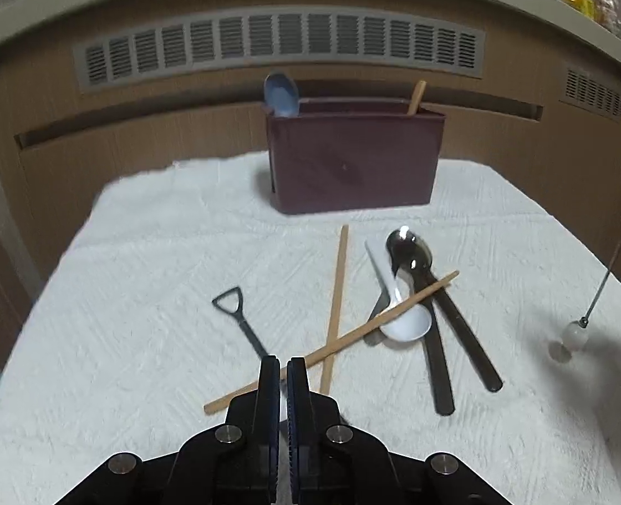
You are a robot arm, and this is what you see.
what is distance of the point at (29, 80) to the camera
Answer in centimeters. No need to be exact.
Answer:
About 31 cm.
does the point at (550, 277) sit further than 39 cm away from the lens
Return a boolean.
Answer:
False
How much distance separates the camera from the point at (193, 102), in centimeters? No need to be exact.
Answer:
Close to 40 cm.
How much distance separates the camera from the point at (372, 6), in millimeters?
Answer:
The point at (372, 6) sits about 355 mm away.
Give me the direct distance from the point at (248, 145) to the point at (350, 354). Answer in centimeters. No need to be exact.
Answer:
Around 35 cm.
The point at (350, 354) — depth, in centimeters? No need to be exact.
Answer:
About 17 cm.
